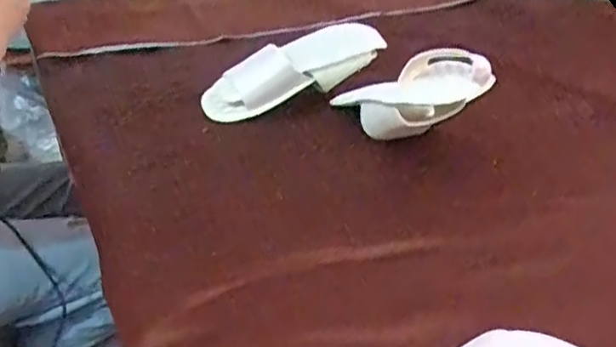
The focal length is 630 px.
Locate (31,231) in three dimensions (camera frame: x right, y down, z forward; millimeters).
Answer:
(-400, 84, 914)

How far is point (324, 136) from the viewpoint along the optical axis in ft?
2.510

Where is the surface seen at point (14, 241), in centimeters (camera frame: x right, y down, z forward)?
(-40.3, 9.4, 86.8)

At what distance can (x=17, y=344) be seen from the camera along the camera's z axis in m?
0.946

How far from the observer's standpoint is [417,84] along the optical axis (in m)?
0.782

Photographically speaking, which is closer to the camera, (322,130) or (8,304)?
(322,130)

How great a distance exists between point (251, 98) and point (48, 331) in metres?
0.512

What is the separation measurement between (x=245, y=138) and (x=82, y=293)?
371mm

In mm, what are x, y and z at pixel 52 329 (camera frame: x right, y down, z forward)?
(-381, 232, 943)

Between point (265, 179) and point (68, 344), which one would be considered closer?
point (265, 179)

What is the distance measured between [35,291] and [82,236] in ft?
0.316

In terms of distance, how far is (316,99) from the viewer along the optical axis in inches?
29.38

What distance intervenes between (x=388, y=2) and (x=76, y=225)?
76.5cm

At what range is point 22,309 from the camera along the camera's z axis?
87.1 centimetres

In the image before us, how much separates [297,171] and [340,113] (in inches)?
4.17

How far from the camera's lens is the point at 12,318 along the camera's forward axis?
0.872m

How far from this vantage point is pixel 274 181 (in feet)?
2.614

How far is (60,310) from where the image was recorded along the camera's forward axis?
0.909 m

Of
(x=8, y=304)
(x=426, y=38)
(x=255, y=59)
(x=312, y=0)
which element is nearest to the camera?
(x=255, y=59)

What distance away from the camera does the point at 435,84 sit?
0.792 m

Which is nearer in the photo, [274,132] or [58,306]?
[274,132]

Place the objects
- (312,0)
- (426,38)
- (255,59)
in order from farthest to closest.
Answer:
1. (312,0)
2. (426,38)
3. (255,59)

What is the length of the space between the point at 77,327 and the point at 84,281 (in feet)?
0.323
